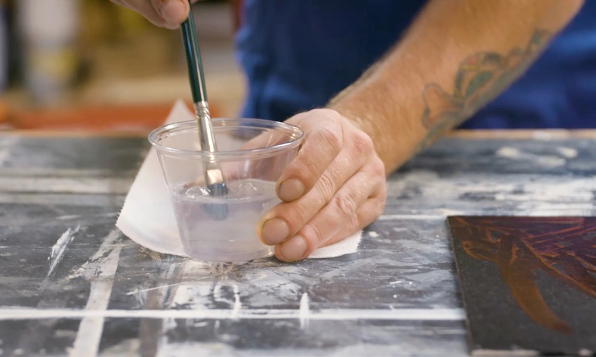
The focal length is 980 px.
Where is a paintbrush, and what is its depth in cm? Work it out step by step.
Pixel: (204, 120)
Endpoints: (189, 2), (222, 218)
Apparent size = √((222 - 189)² + (218 - 2)²) = 219 px
True size ≈ 12.8 cm
Depth = focal length · true size / apparent size = 980 · 12.8 / 219 = 57.3 cm
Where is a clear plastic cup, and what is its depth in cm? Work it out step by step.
Pixel: (244, 179)
Endpoints: (204, 259), (242, 119)
Apparent size = √((242 - 204)² + (259 - 119)²) = 145 px
True size ≈ 8.3 cm
Depth = focal length · true size / apparent size = 980 · 8.3 / 145 = 56.1 cm
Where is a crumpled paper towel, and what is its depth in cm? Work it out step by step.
Pixel: (160, 214)
Endpoints: (128, 194), (353, 251)
Apparent size = √((353 - 128)² + (251 - 194)²) = 232 px
True size ≈ 14.4 cm
Depth = focal length · true size / apparent size = 980 · 14.4 / 232 = 60.8 cm
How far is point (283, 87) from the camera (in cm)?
89.3
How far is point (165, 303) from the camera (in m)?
0.52
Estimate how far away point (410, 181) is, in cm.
71.7
